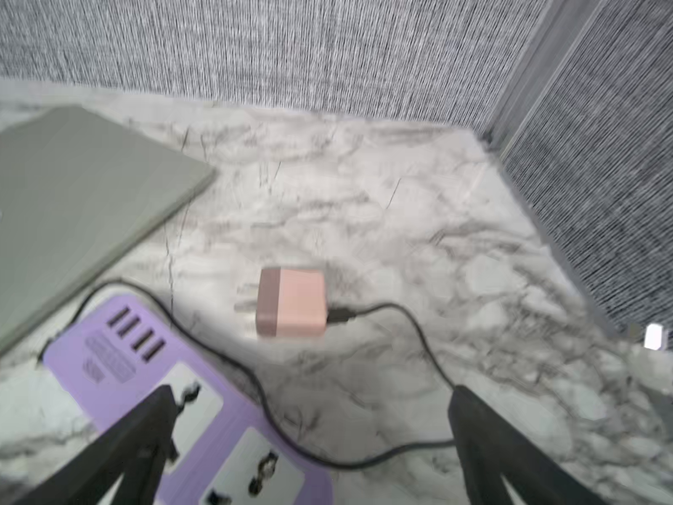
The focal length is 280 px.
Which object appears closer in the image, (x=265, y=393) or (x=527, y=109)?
(x=265, y=393)

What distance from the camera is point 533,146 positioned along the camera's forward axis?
41.9cm

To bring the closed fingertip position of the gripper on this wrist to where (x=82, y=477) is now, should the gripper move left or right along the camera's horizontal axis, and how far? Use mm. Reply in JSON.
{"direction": "left", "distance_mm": 47}

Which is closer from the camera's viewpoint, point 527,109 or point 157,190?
point 157,190

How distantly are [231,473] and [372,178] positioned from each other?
0.284m

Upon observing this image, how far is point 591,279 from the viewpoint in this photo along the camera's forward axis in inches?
13.54

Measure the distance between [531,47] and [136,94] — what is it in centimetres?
54.4

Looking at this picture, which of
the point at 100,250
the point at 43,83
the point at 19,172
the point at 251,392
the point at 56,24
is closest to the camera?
the point at 251,392

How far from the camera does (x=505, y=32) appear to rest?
0.386 m

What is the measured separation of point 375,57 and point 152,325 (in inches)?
15.96

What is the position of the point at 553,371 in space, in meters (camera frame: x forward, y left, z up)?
(0.218, -0.154, -0.079)

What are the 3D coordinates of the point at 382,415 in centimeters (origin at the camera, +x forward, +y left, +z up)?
(18.0, -2.7, -9.4)

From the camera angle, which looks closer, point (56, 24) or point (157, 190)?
point (157, 190)

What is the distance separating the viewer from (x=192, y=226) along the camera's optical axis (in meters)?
0.244

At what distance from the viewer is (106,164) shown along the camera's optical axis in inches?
10.22

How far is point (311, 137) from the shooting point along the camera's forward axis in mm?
365

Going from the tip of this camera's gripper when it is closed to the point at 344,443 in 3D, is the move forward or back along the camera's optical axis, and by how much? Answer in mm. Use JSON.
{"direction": "forward", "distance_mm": 70}

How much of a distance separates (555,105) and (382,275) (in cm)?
34.5

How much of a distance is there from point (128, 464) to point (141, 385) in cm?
8.2

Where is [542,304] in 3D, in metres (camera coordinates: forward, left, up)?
(0.257, -0.174, -0.041)

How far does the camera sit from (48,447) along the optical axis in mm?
140

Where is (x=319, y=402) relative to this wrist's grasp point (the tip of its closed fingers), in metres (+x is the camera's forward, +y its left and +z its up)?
(0.081, 0.004, -0.038)

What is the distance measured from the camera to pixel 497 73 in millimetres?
416

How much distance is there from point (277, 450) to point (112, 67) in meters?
0.481

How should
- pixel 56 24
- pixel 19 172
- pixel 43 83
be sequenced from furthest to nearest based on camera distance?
pixel 43 83 > pixel 56 24 > pixel 19 172

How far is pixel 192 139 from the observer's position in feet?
1.059

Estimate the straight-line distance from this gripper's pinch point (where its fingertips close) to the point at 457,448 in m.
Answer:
0.048
